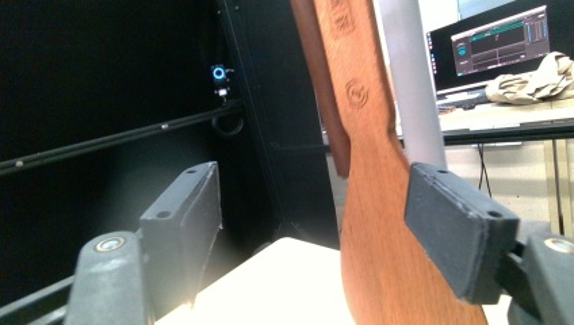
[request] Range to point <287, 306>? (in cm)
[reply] 51.0 cm.
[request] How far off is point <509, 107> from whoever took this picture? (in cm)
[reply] 115.3 cm.
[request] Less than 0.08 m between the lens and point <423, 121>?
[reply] No.
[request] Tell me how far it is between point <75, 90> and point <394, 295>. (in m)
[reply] 1.374 m.
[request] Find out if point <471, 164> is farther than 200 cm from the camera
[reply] No.
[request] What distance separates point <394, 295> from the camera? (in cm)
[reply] 14.4 cm.
